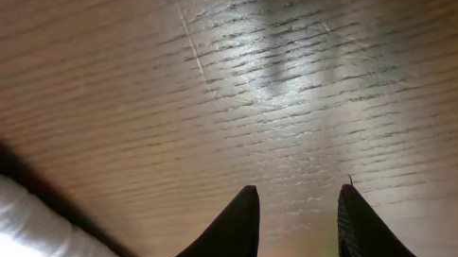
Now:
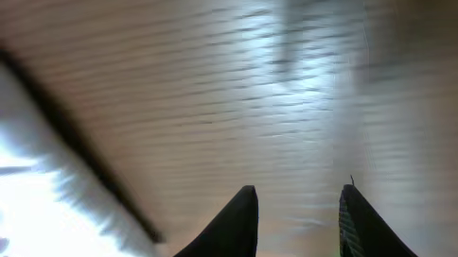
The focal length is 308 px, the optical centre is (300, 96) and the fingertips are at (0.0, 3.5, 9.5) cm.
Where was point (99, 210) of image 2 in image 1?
[51, 237]
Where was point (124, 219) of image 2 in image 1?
[84, 244]
